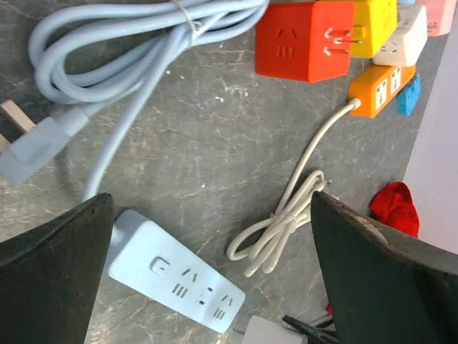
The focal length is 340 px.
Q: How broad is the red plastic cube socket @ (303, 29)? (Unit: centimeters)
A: Around 7.9 cm across.
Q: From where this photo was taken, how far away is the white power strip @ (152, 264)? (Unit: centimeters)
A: It's 23.6 cm away.
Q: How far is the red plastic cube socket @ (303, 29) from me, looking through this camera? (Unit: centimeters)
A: Maybe 25.8 cm.
